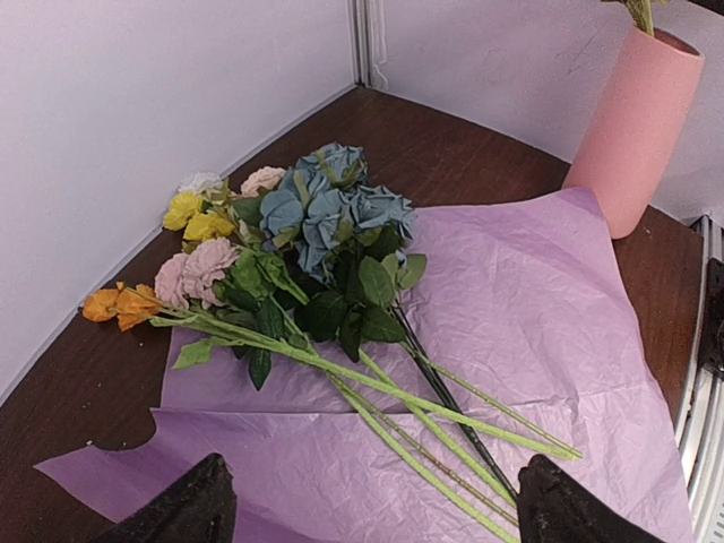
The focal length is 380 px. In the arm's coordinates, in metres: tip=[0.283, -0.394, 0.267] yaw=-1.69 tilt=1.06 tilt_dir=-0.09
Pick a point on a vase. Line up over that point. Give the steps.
Vase: at (635, 129)
Going straight down, the gripper lands at: (390, 512)
Gap right in the picture ~ 0.278 m
Gap up in the picture ~ 0.317 m
Picture right, in the arm's axes = (cos(yaw), sin(yaw)) = (cos(-1.69), sin(-1.69)) = (-0.119, -0.993)
Picture up, in the arm's axes = (-sin(yaw), cos(yaw)) = (0.993, -0.119)
Move = gap right * picture right + gap up * picture up = 0.278 * (-0.119, -0.993) + 0.317 * (0.993, -0.119) = (0.282, -0.314) m
New position = tip + move = (0.283, -0.394) + (0.282, -0.314) = (0.565, -0.708) m
Length of the move = sqrt(0.282**2 + (-0.314)**2) = 0.422 m
Lined up before the move (within 0.02 m)? 0.422 >= 0.02, so no
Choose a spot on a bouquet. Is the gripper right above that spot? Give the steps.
Bouquet: at (279, 283)
Going straight down, the gripper lands at: (390, 512)
Gap right in the picture ~ -0.114 m
Gap up in the picture ~ 0.224 m
Picture right, in the arm's axes = (cos(yaw), sin(yaw)) = (cos(-1.69), sin(-1.69)) = (-0.119, -0.993)
Picture up, in the arm's axes = (-sin(yaw), cos(yaw)) = (0.993, -0.119)
Move = gap right * picture right + gap up * picture up = -0.114 * (-0.119, -0.993) + 0.224 * (0.993, -0.119) = (0.236, 0.087) m
New position = tip + move = (0.283, -0.394) + (0.236, 0.087) = (0.519, -0.307) m
Length of the move = sqrt(0.236**2 + 0.087**2) = 0.252 m
Lined up (within 0.02 m)? 0.252 >= 0.02, so no
